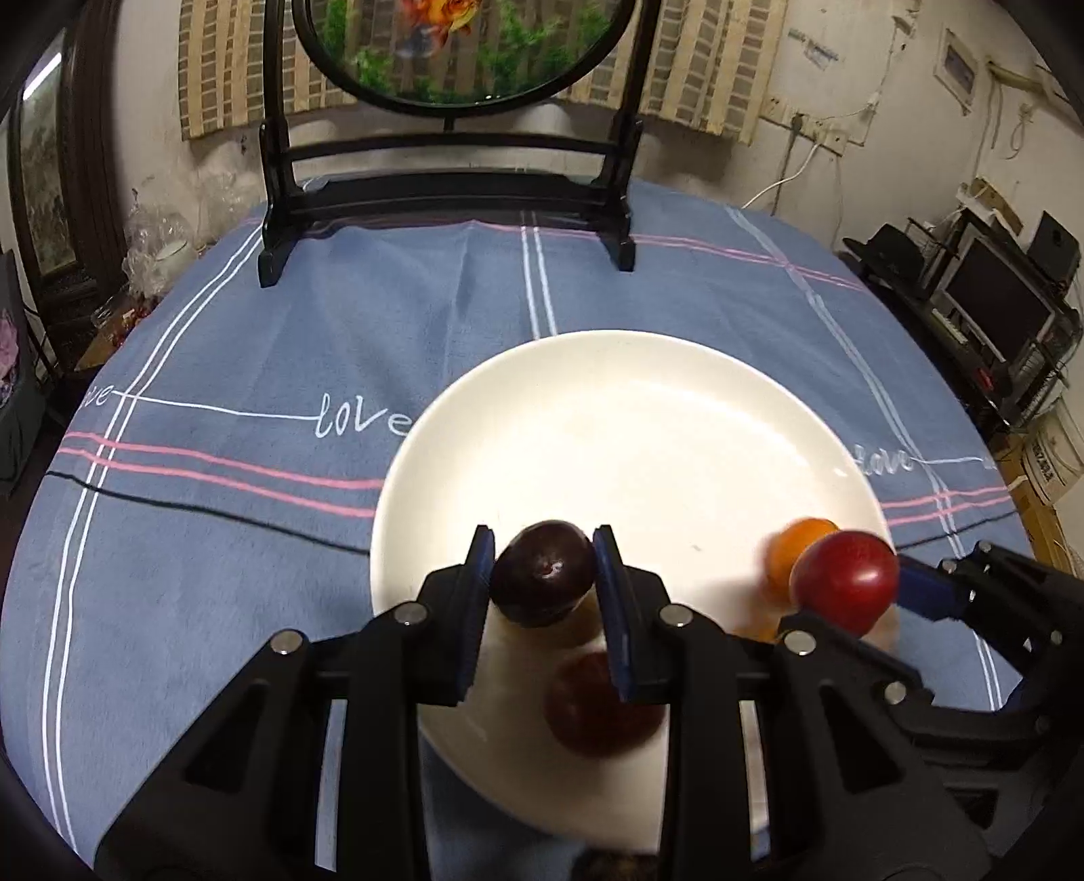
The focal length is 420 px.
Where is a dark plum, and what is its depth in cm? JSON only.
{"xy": [543, 573], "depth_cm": 10.6}
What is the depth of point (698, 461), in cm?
21.8
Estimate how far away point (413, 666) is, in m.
0.07
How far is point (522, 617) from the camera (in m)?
0.11
